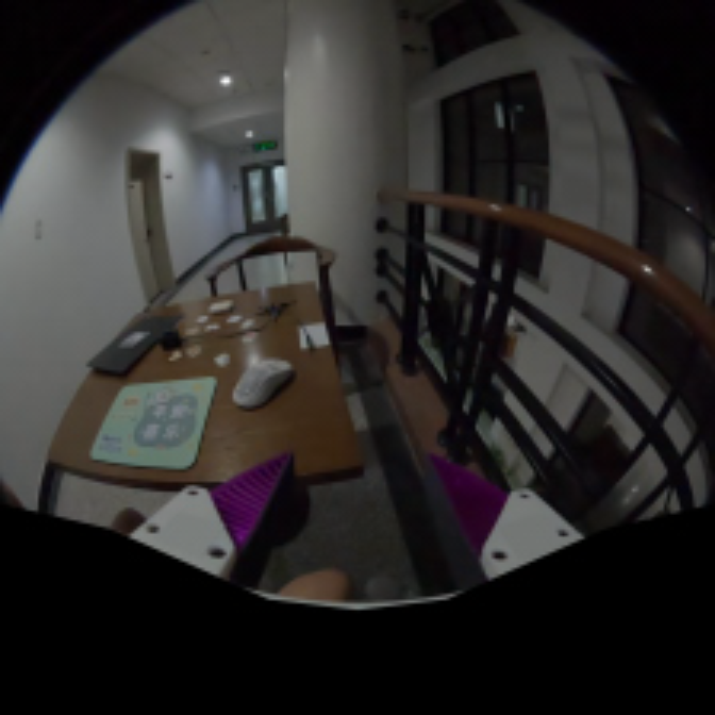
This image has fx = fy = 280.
Question: Kindly provide the distance between the white column at (336, 145) and the surface at (556, 477). Answer in cm. Just the number.
Answer: 182.5

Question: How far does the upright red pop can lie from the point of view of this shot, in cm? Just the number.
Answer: Not in this picture

Question: Please compare the wooden handrail at (547, 225) and the surface at (544, 276) and say which is nearer to the camera.
Answer: wooden handrail at (547, 225)

